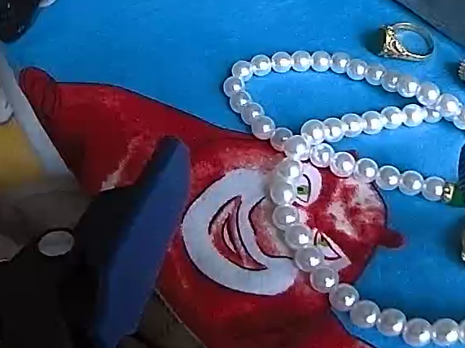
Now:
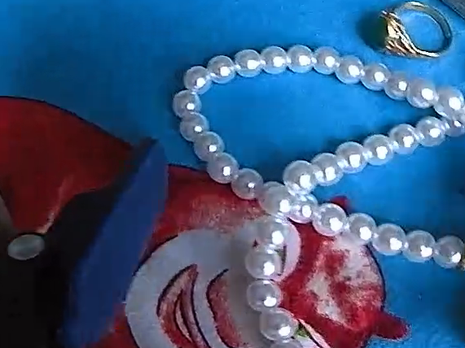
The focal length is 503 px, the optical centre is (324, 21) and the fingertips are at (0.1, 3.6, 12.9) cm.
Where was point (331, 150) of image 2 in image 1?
[338, 116]
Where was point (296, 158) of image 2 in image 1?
[312, 118]
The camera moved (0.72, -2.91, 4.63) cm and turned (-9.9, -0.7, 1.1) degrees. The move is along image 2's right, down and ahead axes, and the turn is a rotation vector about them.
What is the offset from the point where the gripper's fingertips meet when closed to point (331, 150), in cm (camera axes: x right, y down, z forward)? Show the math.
Match in image 1: (338, 116)
Lens distortion: small
With the camera's turn undone = (338, 116) rotated by (9.9, 0.7, -1.1) degrees = (345, 28)
Shift in y = 28 - 150 = -122 px
Pixels from centre = 28 - 21 = 7 px
Depth = (focal length × move down - pixels from centre × move ahead) / shift = (503 × (-2.91) - 7 × 4.63) / (-122) = (-1463.73 - 32.41) / (-122) = -1496.14 / (-122) = 12.3 cm
Right of the camera = (x - centre x) × depth / focal length = (331 - 324) × 12.3 / 503 = 0.2 cm
Down from the camera = (y - centre y) × depth / focal length = (150 - 21) × 12.3 / 503 = 3.2 cm
Offset = (right, down, depth) - fingertips = (0.2, 3.2, 12.3) - (0.1, 3.6, 12.9) = (0.1, -0.4, -0.6) cm
Would the fingertips close on that exact spot? yes
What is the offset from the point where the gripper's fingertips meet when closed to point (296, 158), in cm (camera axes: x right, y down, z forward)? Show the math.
Match in image 1: (312, 118)
Lens distortion: small
With the camera's turn undone = (312, 118) rotated by (9.9, 0.7, -1.1) degrees = (319, 30)
Shift in y = 30 - 158 = -128 px
Pixels from centre = 30 - 21 = 9 px
Depth = (focal length × move down - pixels from centre × move ahead) / shift = (503 × (-2.91) - 9 × 4.63) / (-128) = (-1463.73 - 41.67) / (-128) = -1505.4 / (-128) = 11.8 cm
Right of the camera = (x - centre x) × depth / focal length = (296 - 324) × 11.8 / 503 = -0.7 cm
Down from the camera = (y - centre y) × depth / focal length = (158 - 21) × 11.8 / 503 = 3.2 cm
Offset = (right, down, depth) - fingertips = (-0.7, 3.2, 11.8) - (0.1, 3.6, 12.9) = (-0.8, -0.4, -1.1) cm
Would the fingertips close on that exact spot? yes
